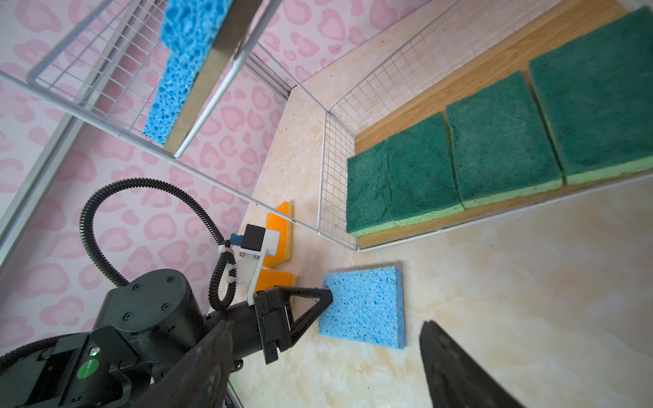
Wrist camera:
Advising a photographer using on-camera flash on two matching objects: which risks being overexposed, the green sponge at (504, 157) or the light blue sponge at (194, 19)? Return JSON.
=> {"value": "the light blue sponge"}
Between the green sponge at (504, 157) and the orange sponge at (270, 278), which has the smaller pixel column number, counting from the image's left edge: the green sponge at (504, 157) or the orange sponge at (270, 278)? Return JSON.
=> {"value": "the orange sponge"}
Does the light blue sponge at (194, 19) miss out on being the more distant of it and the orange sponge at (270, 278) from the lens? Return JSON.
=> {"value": "yes"}
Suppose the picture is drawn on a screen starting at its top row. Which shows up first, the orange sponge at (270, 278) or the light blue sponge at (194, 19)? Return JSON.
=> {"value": "the light blue sponge"}
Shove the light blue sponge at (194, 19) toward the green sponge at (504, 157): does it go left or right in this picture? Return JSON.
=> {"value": "right"}
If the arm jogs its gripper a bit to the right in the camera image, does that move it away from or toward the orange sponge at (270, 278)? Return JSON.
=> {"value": "away from"}
